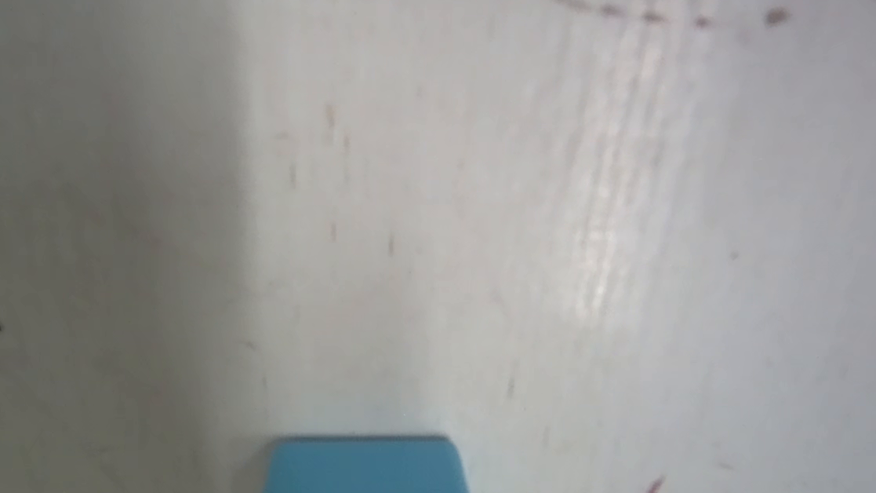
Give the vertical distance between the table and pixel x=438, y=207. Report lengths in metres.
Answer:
Its height is 0.000 metres.
